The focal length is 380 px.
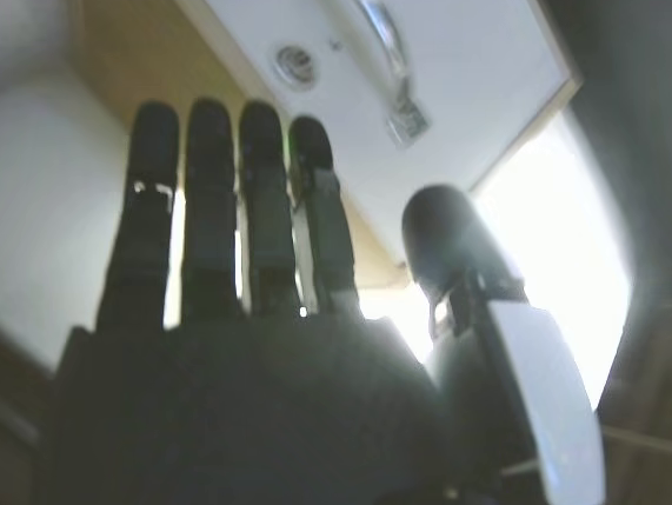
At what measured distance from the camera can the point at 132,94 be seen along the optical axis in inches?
10.66

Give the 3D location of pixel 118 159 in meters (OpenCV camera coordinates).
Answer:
(-0.183, -0.078, 0.321)

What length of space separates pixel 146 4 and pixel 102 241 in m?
0.19

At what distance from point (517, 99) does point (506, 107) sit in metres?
0.02

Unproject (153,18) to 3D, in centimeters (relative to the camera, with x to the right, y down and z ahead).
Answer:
(-9.2, -11.8, 19.1)

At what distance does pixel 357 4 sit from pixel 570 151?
0.59 metres

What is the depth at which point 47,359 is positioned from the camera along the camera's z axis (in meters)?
0.28

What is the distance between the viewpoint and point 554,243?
0.59 meters

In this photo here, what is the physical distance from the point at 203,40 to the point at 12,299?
238 millimetres

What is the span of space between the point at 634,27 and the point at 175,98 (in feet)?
2.69

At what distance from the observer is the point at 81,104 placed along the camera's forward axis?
0.31 meters

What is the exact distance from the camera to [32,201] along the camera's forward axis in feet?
0.93

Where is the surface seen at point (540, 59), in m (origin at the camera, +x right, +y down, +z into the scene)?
(0.175, -0.166, 0.313)

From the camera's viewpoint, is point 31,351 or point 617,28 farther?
point 617,28

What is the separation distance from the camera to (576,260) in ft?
2.02

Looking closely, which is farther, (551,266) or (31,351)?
(551,266)

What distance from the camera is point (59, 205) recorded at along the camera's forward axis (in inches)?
11.53

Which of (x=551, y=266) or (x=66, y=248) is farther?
(x=551, y=266)

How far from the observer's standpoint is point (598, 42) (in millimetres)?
684

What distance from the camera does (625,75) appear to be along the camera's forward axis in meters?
0.68
